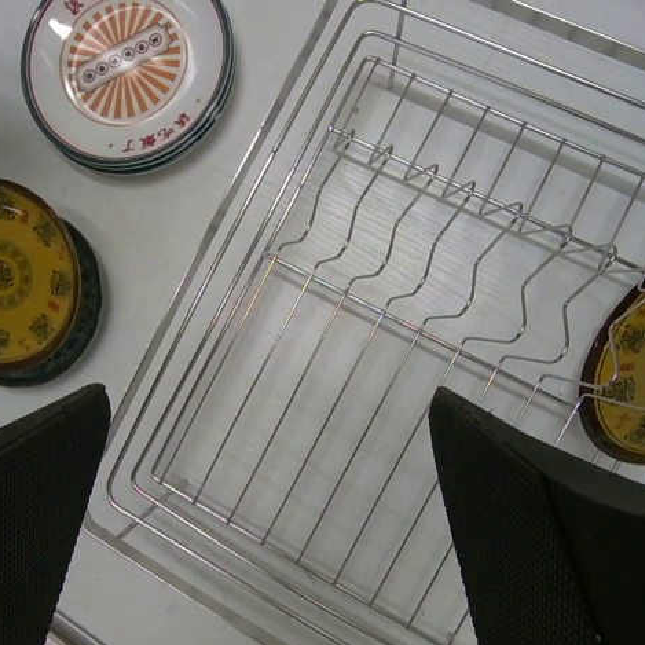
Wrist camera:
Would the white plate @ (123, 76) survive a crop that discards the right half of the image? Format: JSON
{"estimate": "yes"}

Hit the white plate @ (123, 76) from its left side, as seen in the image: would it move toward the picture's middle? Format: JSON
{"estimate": "yes"}

